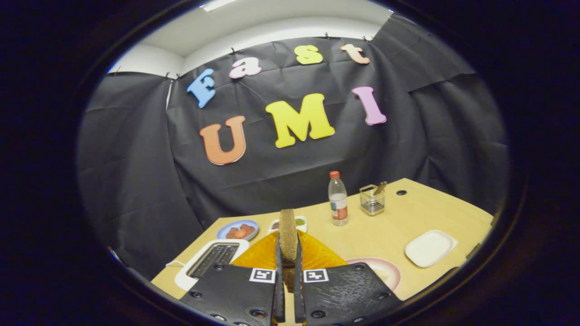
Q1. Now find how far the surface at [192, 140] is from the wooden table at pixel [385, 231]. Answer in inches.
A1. 46.3in

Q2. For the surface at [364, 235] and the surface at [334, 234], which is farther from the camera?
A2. the surface at [334, 234]

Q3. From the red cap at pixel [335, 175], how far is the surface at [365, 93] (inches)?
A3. 29.7in

